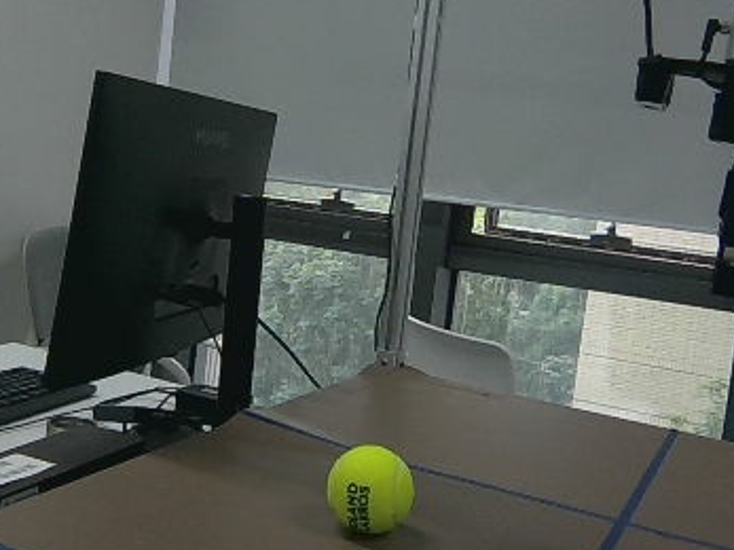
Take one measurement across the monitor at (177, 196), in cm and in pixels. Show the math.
Actual span ~ 31.2 cm
Endpoints: (151, 360), (194, 95)
Span in the image = sqrt((194 - 151)**2 + (360 - 95)**2) = 268 px
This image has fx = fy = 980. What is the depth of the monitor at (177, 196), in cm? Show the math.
Distance from the camera = focal length * actual span / span in the image = 980 * 31.2 / 268 = 114.1 cm
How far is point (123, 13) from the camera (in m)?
2.704
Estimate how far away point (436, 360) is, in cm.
212.0
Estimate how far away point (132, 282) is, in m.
1.061
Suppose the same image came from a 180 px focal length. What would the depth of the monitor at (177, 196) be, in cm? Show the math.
Distance from the camera = focal length * actual span / span in the image = 180 * 31.2 / 268 = 21.0 cm
